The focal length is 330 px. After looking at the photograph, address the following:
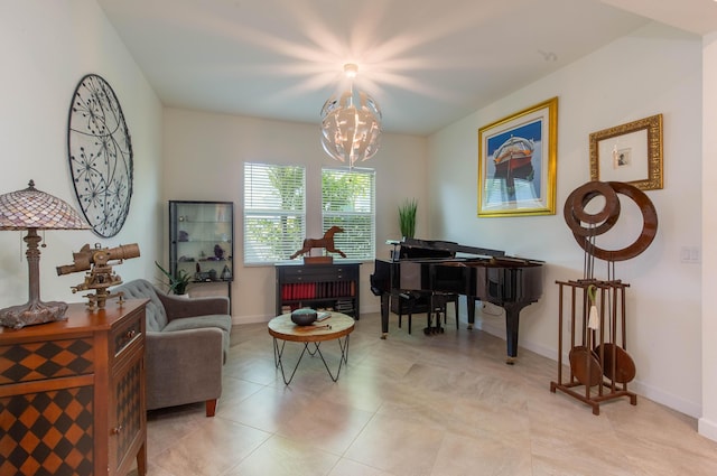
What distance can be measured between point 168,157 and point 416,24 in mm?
3630

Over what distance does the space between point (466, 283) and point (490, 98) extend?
2398 millimetres

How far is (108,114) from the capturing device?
2580mm

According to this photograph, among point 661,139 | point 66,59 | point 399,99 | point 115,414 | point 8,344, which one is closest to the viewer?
point 8,344

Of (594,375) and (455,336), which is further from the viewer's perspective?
(455,336)

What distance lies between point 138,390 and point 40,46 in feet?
6.24

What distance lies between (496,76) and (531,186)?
4.17ft

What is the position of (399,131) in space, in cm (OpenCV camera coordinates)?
(68, -177, 550)

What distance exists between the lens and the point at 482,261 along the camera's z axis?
3988 millimetres

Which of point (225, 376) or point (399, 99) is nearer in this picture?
point (225, 376)

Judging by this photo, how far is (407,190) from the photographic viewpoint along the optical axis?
227 inches

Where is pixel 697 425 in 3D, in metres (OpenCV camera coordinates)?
(2.37, 1.31, 2.31)

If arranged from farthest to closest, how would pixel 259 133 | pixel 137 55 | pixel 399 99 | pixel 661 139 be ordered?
pixel 259 133
pixel 399 99
pixel 137 55
pixel 661 139

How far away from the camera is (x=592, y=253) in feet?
9.12

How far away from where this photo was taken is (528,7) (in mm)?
2471

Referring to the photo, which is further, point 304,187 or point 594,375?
point 304,187

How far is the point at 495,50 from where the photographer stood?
3.07 metres

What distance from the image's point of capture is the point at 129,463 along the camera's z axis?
158 centimetres

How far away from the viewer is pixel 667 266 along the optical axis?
2.60 metres

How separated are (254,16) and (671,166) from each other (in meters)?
3.44

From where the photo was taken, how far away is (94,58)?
239cm

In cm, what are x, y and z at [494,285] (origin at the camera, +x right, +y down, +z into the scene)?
(136, 47, 330)

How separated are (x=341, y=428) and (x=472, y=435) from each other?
2.88 feet
